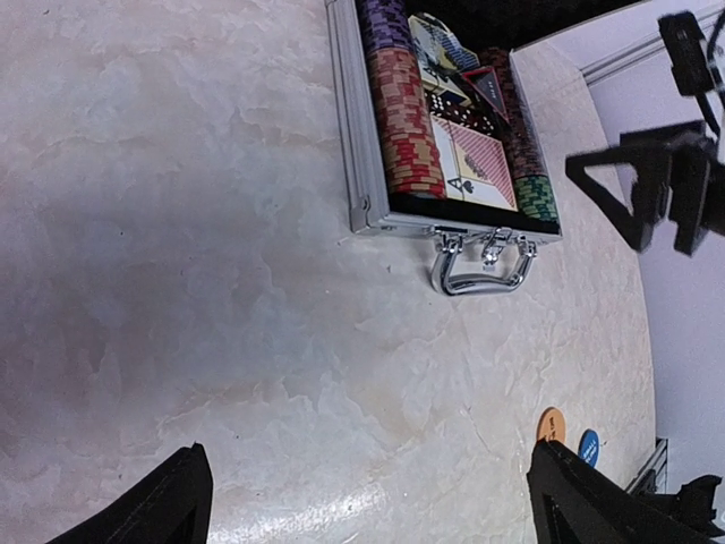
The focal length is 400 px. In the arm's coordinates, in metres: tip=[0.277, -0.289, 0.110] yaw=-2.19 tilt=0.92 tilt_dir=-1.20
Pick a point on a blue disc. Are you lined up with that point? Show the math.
Blue disc: pixel (590, 439)
Going straight down, the gripper lands at: (242, 429)
Offset right in the picture ≈ 0.362 m
Offset up in the picture ≈ -0.058 m
Picture right, in the arm's axes = (cos(yaw), sin(yaw)) = (cos(-2.19), sin(-2.19)) = (-0.580, -0.814)
Picture up, in the arm's axes = (-sin(yaw), cos(yaw)) = (0.814, -0.580)
Move = offset right × picture right + offset up × picture up = 0.362 × (-0.580, -0.814) + (-0.058) × (0.814, -0.580) = (-0.257, -0.261) m
Target = tip + move = (0.277, -0.289) + (-0.257, -0.261) = (0.020, -0.550) m
Distance to move = √((-0.257)² + (-0.261)²) = 0.366 m
Lined up (within 0.02 m)? 0.366 ≥ 0.02, so no
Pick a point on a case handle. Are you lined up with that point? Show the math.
Case handle: pixel (465, 283)
Going straight down, the gripper lands at: (242, 429)
Offset right in the picture ≈ 0.149 m
Offset up in the picture ≈ 0.088 m
Picture right, in the arm's axes = (cos(yaw), sin(yaw)) = (cos(-2.19), sin(-2.19)) = (-0.580, -0.814)
Picture up, in the arm's axes = (-sin(yaw), cos(yaw)) = (0.814, -0.580)
Move = offset right × picture right + offset up × picture up = 0.149 × (-0.580, -0.814) + 0.088 × (0.814, -0.580) = (-0.015, -0.172) m
Target = tip + move = (0.277, -0.289) + (-0.015, -0.172) = (0.262, -0.461) m
Distance to move = √((-0.015)² + (-0.172)²) = 0.173 m
Lined up (within 0.02 m)? 0.173 ≥ 0.02, so no
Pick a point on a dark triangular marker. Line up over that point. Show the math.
Dark triangular marker: pixel (484, 79)
Going straight down, the gripper lands at: (242, 429)
Offset right in the picture ≈ 0.170 m
Offset up in the picture ≈ 0.261 m
Picture right, in the arm's axes = (cos(yaw), sin(yaw)) = (cos(-2.19), sin(-2.19)) = (-0.580, -0.814)
Picture up, in the arm's axes = (-sin(yaw), cos(yaw)) = (0.814, -0.580)
Move = offset right × picture right + offset up × picture up = 0.170 × (-0.580, -0.814) + 0.261 × (0.814, -0.580) = (0.114, -0.290) m
Target = tip + move = (0.277, -0.289) + (0.114, -0.290) = (0.391, -0.579) m
Distance to move = √(0.114² + (-0.290)²) = 0.312 m
Lined up to begin with (within 0.02 m)? 0.312 ≥ 0.02, so no
